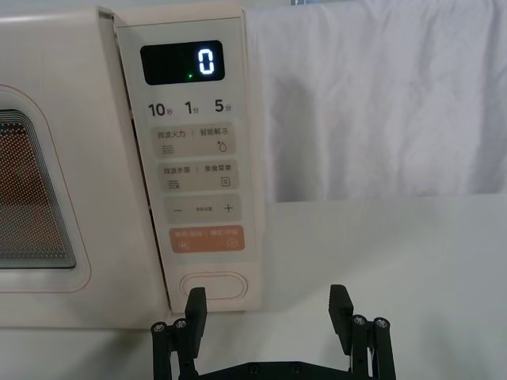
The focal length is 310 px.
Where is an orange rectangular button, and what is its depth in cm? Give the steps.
Pixel: (207, 238)
Opposite edges: (171, 241), (243, 237)
Apparent size = sqrt((243 - 171)^2 + (241 - 237)^2) = 72 px
True size: about 5.8 cm
Distance from the camera = focal length * true size / apparent size = 310 * 5.8 / 72 = 25.0 cm
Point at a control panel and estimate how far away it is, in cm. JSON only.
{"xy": [194, 151], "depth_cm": 22.2}
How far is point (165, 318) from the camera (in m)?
0.285
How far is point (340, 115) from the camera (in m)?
0.550
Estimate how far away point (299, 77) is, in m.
0.531
